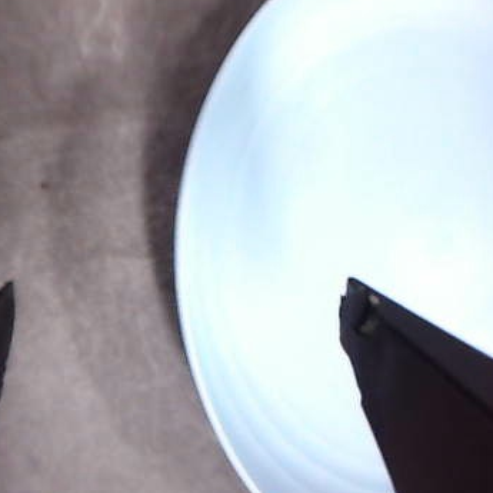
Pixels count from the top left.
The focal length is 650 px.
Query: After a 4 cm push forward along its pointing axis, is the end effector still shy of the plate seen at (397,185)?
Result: yes
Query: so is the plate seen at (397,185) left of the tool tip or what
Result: no
